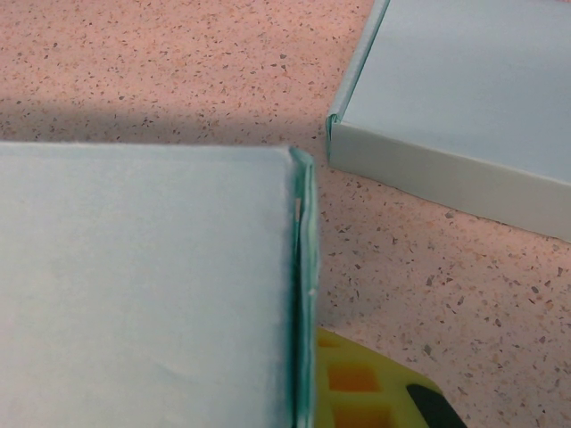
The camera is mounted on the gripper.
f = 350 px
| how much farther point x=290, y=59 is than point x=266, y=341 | 0.163 meters |
